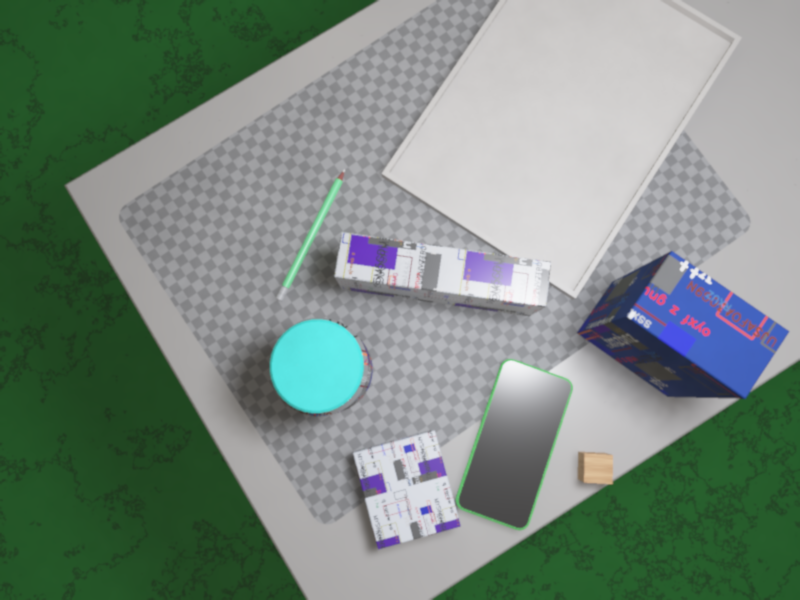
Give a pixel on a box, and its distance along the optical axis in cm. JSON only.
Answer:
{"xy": [683, 331], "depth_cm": 53.5}

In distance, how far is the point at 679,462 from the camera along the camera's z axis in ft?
4.767

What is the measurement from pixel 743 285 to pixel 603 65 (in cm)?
24.7

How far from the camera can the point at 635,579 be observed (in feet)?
4.682

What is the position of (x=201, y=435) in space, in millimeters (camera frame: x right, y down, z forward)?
(-387, 264, 1462)

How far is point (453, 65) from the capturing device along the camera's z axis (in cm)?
72.4

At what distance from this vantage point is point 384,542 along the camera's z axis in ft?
2.112

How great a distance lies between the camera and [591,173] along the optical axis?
2.322 ft

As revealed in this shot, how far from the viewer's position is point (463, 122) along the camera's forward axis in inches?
28.12

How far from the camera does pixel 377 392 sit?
687mm

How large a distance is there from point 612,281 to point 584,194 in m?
0.086

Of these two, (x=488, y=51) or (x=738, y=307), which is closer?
(x=738, y=307)

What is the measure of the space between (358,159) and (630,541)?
1.053 metres

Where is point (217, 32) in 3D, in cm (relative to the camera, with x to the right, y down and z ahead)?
(-38.0, -55.8, 156.2)

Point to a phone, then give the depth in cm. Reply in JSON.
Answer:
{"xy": [514, 444], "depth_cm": 67.2}

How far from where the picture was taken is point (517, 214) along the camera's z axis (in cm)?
70.3

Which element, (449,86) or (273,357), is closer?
(273,357)

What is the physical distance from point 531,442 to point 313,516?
0.679 ft

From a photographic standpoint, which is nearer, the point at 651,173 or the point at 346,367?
the point at 346,367
